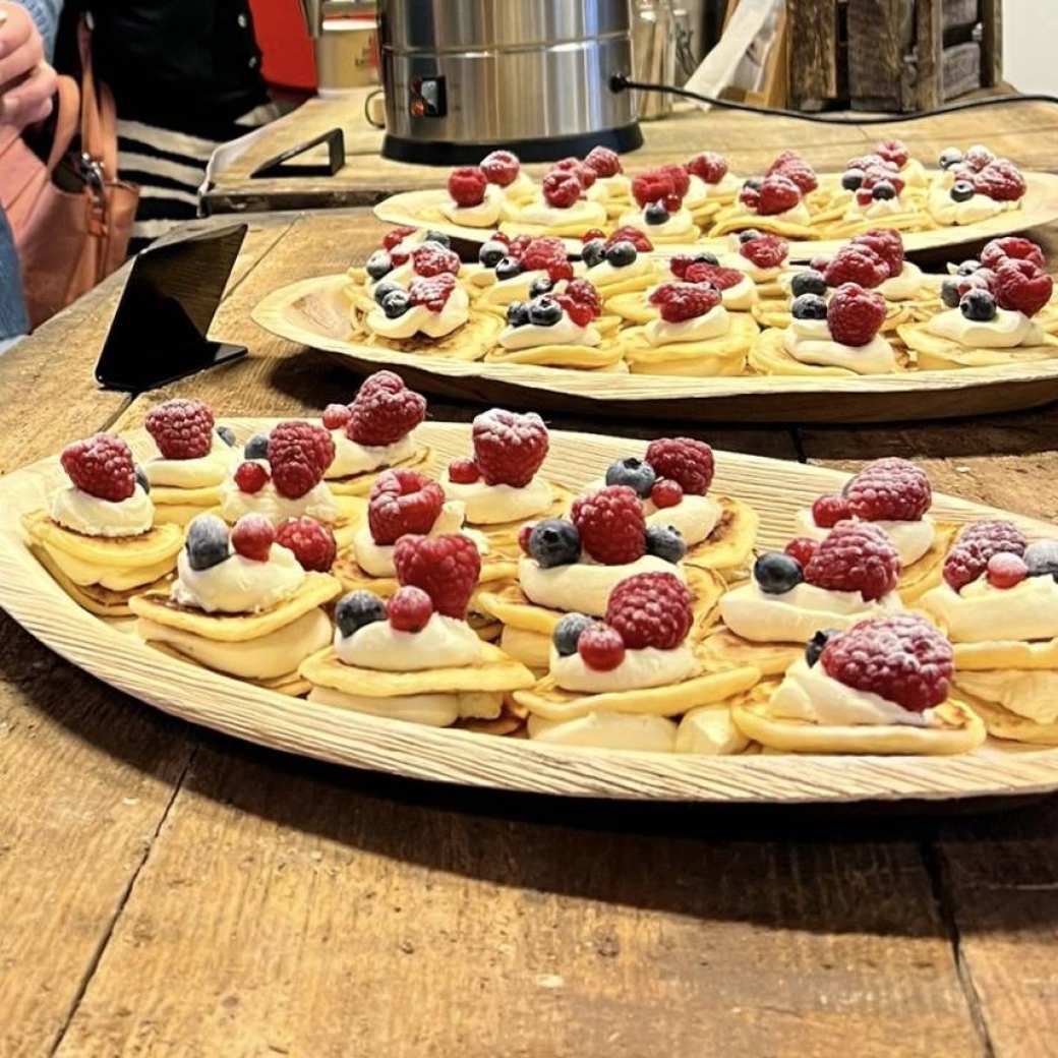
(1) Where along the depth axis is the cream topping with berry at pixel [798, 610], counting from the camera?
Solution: 54.2cm
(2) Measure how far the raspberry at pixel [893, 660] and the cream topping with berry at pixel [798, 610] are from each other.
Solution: 5.2cm
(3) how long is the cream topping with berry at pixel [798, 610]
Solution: 3.9cm
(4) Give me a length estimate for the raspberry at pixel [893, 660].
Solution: 2.6cm
